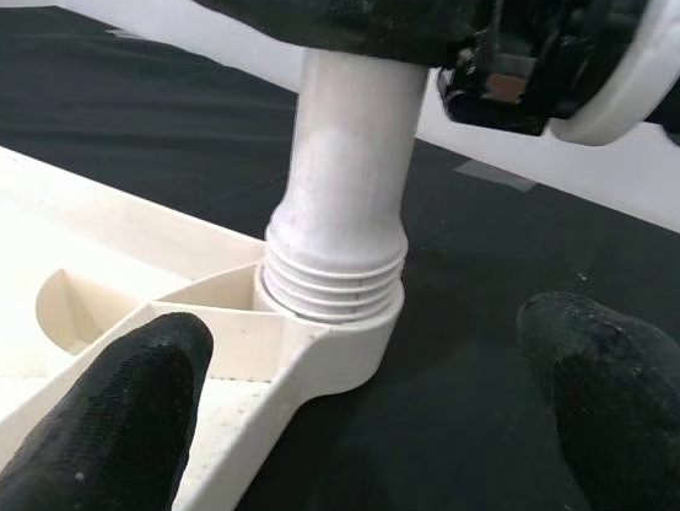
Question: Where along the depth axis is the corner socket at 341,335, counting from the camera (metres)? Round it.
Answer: About 0.19 metres

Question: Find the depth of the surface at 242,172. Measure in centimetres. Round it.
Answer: About 40 centimetres

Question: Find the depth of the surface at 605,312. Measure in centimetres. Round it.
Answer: About 8 centimetres

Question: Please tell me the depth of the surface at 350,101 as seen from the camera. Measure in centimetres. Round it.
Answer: About 15 centimetres

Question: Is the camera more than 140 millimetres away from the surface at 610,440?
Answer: No

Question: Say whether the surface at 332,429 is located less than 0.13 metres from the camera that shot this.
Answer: No

